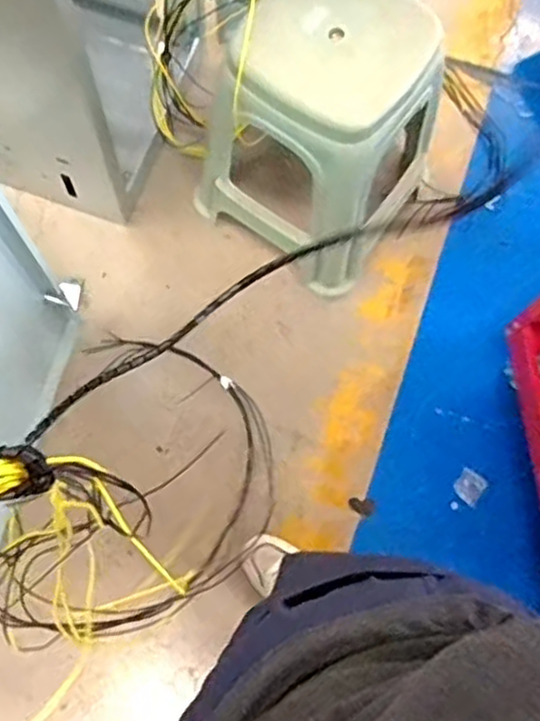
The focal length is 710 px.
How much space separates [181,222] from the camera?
1.567 m

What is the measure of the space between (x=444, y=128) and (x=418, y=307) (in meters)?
0.458

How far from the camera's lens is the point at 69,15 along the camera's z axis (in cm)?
95.3

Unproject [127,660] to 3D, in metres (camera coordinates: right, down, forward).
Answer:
(-0.257, 0.540, 1.285)

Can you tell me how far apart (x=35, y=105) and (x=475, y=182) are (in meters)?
0.999

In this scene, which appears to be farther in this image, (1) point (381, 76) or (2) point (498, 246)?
(2) point (498, 246)

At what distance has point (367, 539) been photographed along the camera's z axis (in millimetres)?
1384

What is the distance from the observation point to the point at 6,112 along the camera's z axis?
128.5cm

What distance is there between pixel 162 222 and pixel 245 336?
327mm

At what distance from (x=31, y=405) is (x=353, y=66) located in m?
0.797

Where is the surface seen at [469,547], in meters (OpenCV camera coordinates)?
(0.384, 0.359, 1.389)

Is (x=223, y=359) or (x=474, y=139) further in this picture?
(x=474, y=139)

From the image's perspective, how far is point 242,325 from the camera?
1491 millimetres

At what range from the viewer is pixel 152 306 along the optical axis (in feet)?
5.032

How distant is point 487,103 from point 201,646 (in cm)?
139.2

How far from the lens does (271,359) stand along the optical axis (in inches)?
58.60

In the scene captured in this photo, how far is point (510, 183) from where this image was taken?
5.487ft

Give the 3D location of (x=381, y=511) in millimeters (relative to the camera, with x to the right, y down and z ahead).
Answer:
(220, 297, 1414)

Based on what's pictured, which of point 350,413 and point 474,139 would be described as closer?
point 350,413

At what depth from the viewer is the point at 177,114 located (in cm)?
151.2

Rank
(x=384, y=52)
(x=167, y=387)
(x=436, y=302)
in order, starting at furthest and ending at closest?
(x=436, y=302) → (x=167, y=387) → (x=384, y=52)

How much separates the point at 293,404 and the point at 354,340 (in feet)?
0.670

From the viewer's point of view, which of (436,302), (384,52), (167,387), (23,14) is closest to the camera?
(23,14)
